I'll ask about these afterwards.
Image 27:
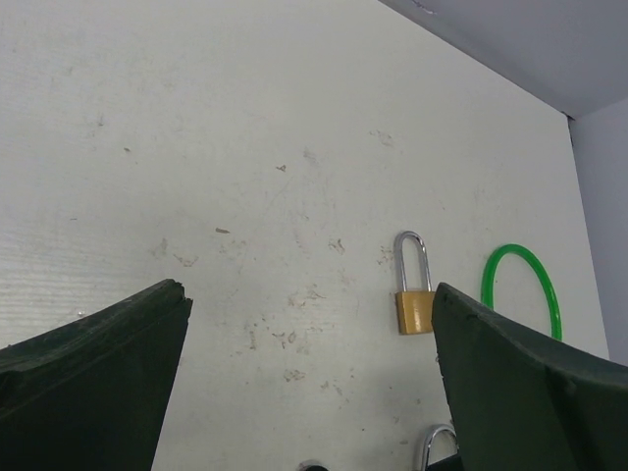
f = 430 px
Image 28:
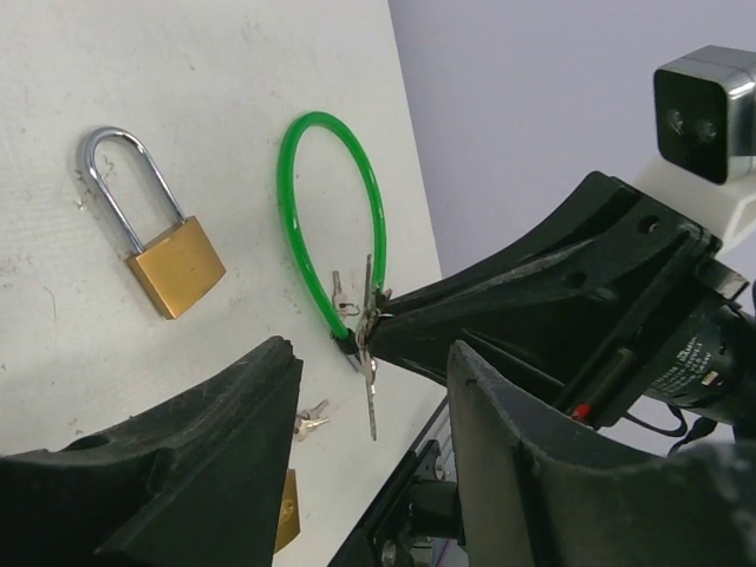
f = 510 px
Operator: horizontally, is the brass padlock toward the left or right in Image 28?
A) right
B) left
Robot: B) left
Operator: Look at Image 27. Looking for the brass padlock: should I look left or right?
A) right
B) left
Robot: A) right
